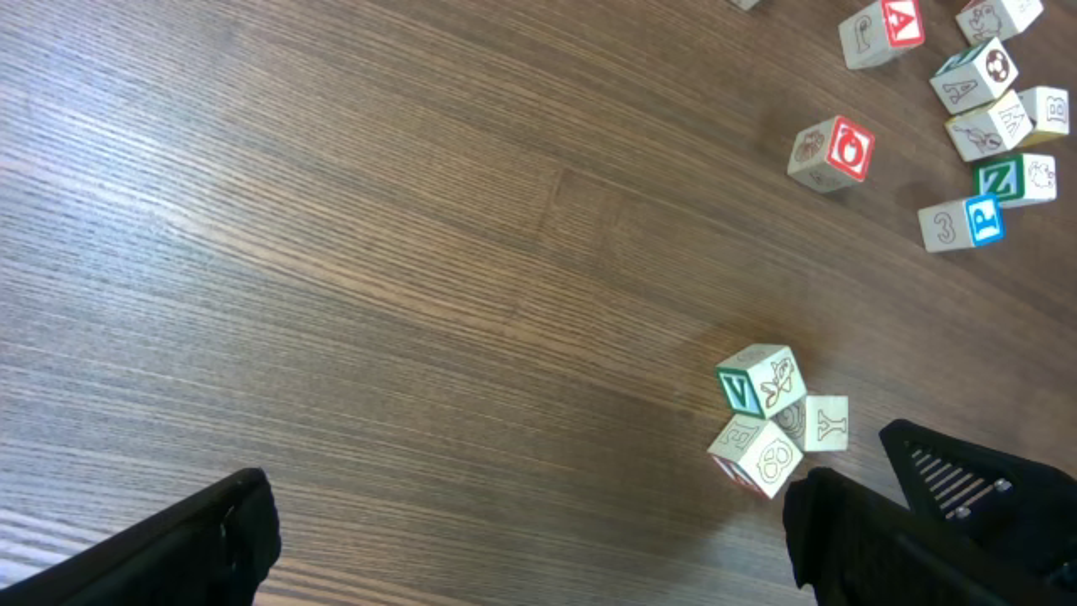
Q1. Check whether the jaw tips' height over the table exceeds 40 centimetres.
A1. no

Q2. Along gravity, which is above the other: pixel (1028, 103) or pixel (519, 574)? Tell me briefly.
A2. Of pixel (1028, 103) and pixel (519, 574), pixel (1028, 103) is higher.

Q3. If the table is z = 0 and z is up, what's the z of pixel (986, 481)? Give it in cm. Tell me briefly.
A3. Measured up from the table, pixel (986, 481) is at 8.3 centimetres.

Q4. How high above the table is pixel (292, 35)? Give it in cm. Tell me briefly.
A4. Measured up from the table, pixel (292, 35) is at 0.0 centimetres.

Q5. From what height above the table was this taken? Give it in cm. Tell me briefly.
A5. The lens's height over the table is 26.6 centimetres.

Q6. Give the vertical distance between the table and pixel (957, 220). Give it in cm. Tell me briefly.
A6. Measured up from the table, pixel (957, 220) is at 2.3 centimetres.

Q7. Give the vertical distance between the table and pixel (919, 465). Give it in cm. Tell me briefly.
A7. Measured up from the table, pixel (919, 465) is at 5.3 centimetres.

